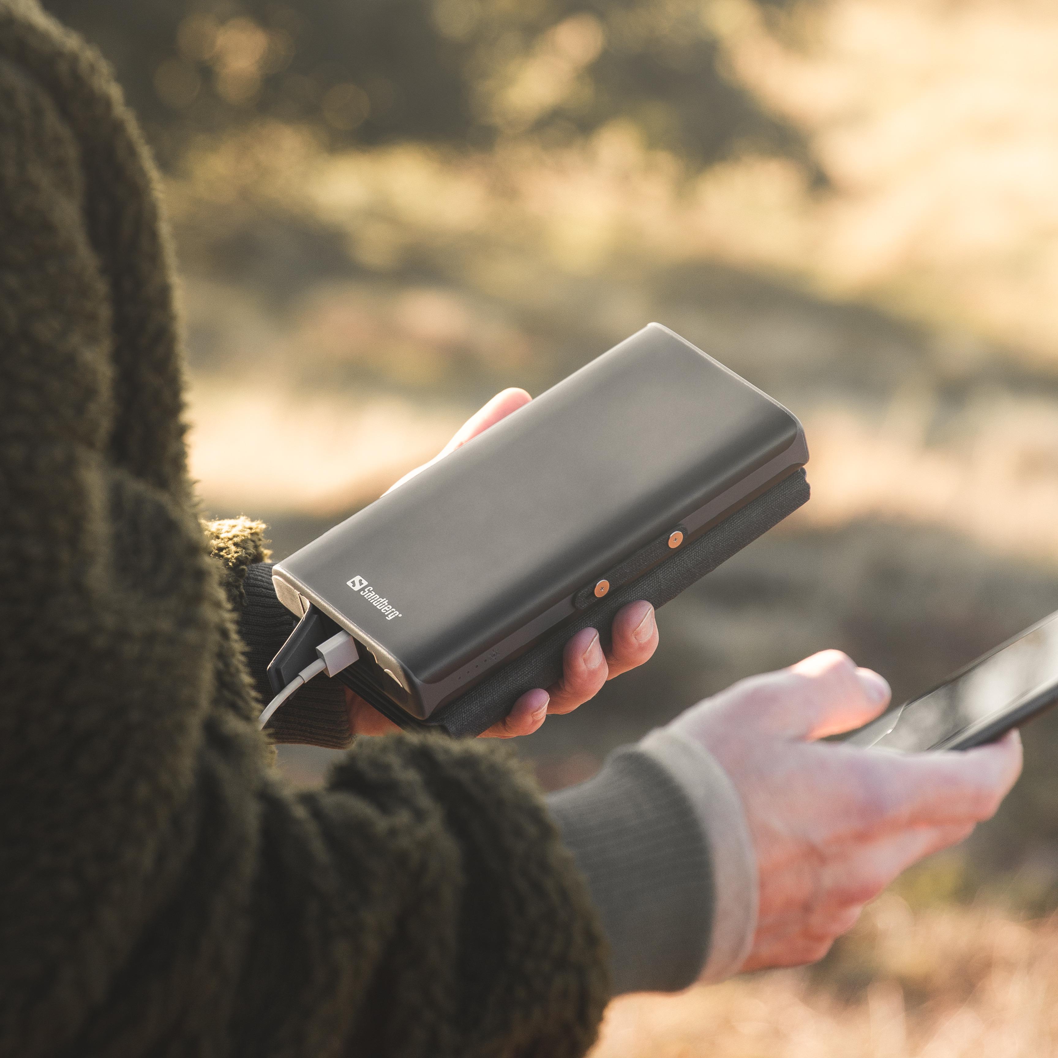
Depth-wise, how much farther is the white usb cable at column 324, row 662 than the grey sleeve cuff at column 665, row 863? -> 108 millimeters
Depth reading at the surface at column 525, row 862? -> 396 millimeters
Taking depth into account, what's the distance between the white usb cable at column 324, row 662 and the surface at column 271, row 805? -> 143 millimeters
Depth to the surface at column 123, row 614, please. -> 370 millimeters
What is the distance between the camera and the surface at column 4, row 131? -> 372 millimeters
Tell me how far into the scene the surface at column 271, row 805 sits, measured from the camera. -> 391 millimeters
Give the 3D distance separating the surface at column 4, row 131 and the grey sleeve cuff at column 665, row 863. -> 266 millimeters
